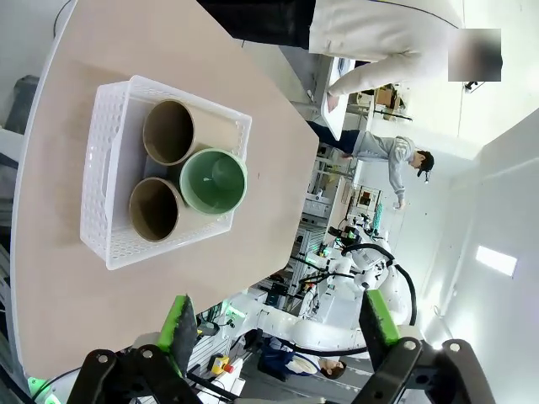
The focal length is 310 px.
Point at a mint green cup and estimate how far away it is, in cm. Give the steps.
Position in the image: (214, 174)
Edges: (179, 181), (246, 181)
Span in pixels = 246 - 179 = 67 px
Actual span ≈ 8.5 cm
Distance = focal length · actual span / span in pixels = 310 · 8.5 / 67 = 39.3 cm
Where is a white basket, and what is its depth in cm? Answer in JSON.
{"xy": [116, 163], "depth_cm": 27.9}
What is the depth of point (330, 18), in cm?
82.1
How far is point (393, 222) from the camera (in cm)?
463.7
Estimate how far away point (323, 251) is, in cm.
275.6
